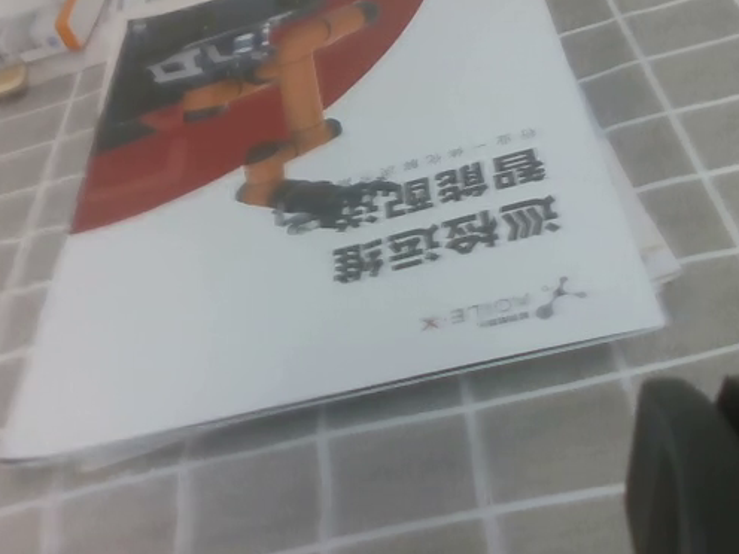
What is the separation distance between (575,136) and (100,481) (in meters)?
0.200

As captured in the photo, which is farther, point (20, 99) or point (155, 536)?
point (20, 99)

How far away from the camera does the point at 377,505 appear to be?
26.1cm

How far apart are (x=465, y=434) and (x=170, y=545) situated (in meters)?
0.095

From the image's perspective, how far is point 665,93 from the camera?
354 mm

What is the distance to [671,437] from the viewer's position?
100 millimetres

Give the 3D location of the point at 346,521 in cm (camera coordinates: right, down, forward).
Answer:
(-0.7, 7.1, 26.0)

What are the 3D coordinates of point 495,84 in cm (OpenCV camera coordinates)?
(4.9, -7.6, 35.5)

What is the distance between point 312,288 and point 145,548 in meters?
0.098

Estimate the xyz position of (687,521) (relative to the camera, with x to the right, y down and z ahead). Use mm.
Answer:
(29, 22, 83)

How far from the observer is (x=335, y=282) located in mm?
304

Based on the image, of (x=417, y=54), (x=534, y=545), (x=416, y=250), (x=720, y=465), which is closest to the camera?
(x=720, y=465)

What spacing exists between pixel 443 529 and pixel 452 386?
0.158 ft

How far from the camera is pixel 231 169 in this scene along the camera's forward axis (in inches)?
14.54

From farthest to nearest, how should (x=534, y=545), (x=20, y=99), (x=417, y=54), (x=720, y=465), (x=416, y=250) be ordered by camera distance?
(x=20, y=99), (x=417, y=54), (x=416, y=250), (x=534, y=545), (x=720, y=465)

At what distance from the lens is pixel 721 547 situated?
0.076m

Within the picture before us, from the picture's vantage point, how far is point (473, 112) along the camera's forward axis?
347mm

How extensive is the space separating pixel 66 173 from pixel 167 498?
0.211 m

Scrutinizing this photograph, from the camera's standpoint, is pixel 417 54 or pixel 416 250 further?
pixel 417 54

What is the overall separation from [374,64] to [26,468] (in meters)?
0.216

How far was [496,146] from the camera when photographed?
0.328 m

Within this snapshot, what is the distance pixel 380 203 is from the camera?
0.326m
